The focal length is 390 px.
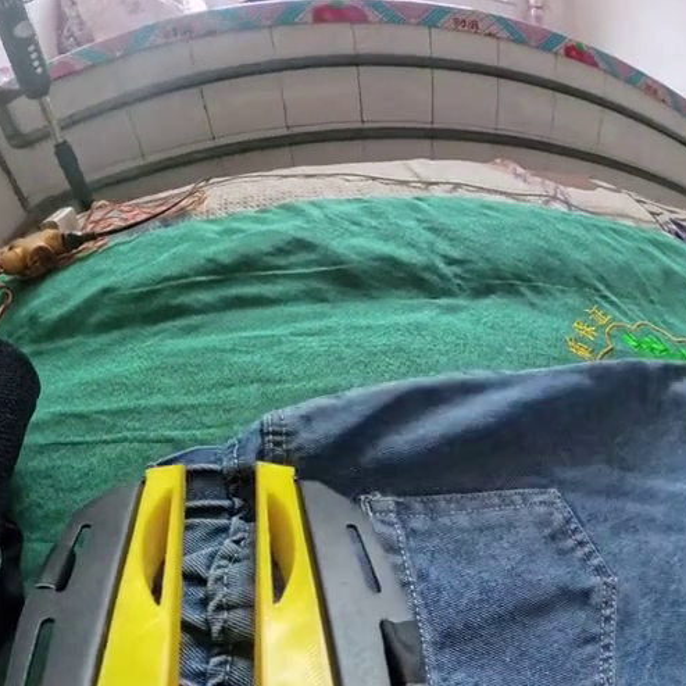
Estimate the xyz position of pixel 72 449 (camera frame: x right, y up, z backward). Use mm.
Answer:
(-210, -73, -248)

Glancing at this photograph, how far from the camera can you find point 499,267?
42.7cm

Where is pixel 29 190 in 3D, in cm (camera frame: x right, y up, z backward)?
(-100.7, 63.4, -107.6)

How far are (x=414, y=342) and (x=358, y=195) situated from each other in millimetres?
331

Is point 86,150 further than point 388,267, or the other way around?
point 86,150

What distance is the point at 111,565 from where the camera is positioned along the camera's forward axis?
6.3cm

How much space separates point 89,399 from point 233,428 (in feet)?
0.479

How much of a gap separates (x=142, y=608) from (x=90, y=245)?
55.2 centimetres

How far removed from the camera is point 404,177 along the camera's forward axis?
2.105 feet

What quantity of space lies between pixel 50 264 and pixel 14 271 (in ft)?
0.170

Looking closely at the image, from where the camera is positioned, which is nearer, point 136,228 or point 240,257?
point 240,257

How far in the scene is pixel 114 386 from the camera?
29.9 cm

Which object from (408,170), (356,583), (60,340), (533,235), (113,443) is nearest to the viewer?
(356,583)

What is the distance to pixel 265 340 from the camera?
0.339 meters

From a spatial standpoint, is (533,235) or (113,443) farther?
(533,235)

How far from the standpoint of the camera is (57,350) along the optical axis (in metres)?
0.354

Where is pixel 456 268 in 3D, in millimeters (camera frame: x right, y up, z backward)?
(119, 81, -423)

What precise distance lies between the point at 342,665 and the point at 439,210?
509 millimetres

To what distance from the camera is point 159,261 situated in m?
0.420

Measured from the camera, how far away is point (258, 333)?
348mm

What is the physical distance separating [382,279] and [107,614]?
38.1 centimetres

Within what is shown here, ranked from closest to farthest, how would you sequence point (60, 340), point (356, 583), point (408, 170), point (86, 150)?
point (356, 583)
point (60, 340)
point (408, 170)
point (86, 150)

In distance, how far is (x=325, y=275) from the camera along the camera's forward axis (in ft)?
1.325
